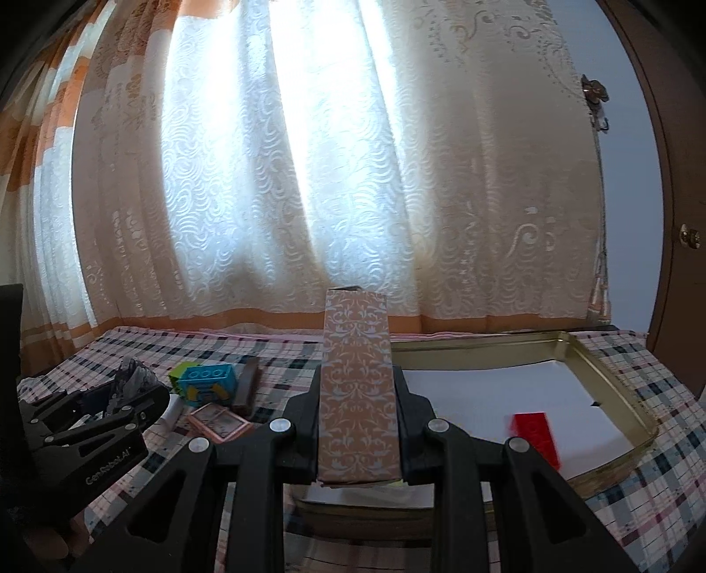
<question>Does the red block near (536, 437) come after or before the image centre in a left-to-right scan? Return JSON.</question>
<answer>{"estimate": "after"}</answer>
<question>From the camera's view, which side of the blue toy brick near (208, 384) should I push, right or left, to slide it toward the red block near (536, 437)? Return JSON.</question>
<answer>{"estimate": "left"}</answer>
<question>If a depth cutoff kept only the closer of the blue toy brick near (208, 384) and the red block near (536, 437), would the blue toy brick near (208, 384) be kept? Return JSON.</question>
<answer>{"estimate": "no"}</answer>
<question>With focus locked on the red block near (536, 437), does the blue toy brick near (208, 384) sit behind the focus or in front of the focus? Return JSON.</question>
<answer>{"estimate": "behind the focus"}</answer>
